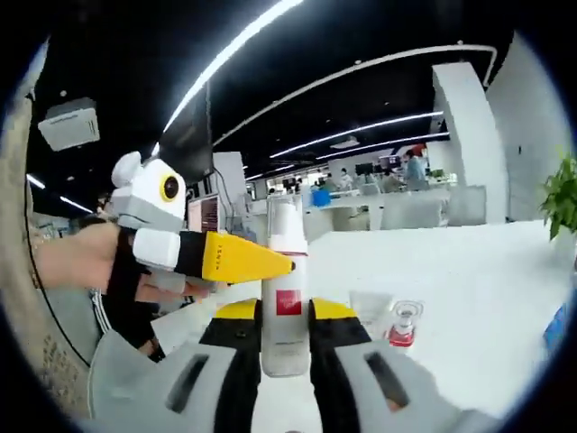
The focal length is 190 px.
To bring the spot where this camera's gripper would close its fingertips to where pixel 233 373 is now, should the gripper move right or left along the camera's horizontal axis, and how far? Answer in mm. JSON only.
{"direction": "left", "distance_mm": 30}

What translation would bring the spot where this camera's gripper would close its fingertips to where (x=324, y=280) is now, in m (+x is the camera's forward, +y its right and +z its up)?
(0.498, 0.118, -0.171)

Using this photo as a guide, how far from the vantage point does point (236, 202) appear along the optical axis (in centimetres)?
424.1

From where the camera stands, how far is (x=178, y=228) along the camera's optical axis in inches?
6.86

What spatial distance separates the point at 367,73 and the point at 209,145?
9.609 ft

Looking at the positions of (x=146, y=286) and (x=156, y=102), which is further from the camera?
(x=156, y=102)

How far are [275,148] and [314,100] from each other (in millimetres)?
2436

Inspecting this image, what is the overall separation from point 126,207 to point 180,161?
646 mm

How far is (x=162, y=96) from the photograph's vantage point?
1.76 meters

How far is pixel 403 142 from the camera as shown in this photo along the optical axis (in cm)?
469.1

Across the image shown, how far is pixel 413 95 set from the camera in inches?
99.52

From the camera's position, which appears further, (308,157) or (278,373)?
(308,157)

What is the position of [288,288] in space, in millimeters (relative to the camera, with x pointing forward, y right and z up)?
(106, 1, -43)

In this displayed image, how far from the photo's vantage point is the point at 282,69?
6.514ft

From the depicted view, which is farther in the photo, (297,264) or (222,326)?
(297,264)

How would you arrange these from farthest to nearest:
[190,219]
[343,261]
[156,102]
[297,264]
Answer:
1. [156,102]
2. [190,219]
3. [343,261]
4. [297,264]

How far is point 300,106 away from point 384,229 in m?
3.01

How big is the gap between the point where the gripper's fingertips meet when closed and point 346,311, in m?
0.04

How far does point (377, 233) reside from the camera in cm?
102.1

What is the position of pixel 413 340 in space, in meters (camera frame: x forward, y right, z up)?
(0.156, 0.156, -0.154)

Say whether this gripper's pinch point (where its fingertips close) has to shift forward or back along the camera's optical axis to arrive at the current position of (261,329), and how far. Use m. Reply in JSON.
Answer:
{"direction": "back", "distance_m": 0.032}

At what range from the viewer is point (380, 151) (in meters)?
5.10

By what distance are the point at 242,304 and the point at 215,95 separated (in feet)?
10.29

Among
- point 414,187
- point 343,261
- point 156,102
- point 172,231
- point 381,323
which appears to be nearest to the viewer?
point 172,231

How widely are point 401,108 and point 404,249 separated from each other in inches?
161.11

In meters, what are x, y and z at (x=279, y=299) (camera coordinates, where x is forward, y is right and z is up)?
(0.103, -0.004, -0.048)

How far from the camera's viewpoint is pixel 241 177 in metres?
4.85
